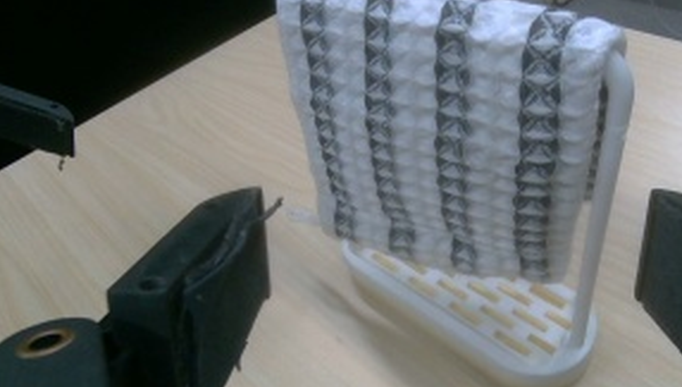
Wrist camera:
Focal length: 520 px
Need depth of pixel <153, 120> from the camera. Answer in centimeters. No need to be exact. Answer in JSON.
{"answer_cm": 53}
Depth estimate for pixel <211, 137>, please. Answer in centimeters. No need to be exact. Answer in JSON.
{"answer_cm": 49}
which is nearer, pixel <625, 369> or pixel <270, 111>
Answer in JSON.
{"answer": "pixel <625, 369>"}
